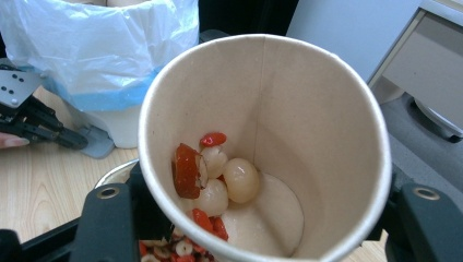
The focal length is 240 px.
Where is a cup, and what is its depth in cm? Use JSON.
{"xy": [310, 119], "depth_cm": 11.8}
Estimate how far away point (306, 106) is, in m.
0.12
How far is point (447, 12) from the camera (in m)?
1.02
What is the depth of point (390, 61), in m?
1.28
